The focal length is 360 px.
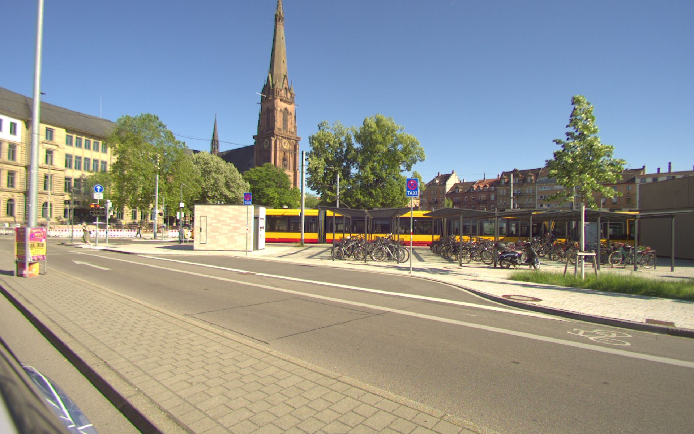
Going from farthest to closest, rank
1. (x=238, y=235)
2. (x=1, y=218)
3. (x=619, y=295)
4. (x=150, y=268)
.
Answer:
(x=1, y=218) > (x=238, y=235) > (x=150, y=268) > (x=619, y=295)

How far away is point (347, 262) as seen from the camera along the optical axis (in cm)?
1694

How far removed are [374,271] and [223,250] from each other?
12.4 m

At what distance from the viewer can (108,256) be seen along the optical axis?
19.3m

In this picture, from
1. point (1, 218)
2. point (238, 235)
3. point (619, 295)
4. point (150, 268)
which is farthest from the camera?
point (1, 218)

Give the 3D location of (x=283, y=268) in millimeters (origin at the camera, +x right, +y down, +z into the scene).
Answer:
(-2253, 1982, 14045)

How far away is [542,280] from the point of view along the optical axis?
37.0 ft

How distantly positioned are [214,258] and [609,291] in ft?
51.6

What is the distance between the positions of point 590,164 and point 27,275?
53.0 feet

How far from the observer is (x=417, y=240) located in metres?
32.2

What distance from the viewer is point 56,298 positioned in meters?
6.70

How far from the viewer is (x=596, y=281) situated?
10.5 meters

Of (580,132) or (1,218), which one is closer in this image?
(580,132)

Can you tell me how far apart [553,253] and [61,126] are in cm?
8147

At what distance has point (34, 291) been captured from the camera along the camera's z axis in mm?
7420

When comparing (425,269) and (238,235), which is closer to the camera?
(425,269)

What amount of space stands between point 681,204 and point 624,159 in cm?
1530

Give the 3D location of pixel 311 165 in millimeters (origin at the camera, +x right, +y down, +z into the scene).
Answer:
(-5035, -8264, 60806)

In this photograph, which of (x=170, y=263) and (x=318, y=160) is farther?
(x=318, y=160)

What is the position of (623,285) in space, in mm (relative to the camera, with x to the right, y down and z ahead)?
(7733, 1852, 9896)

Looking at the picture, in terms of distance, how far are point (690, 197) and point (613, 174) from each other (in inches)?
578

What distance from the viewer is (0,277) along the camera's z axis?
31.3 ft

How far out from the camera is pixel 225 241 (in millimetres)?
22204
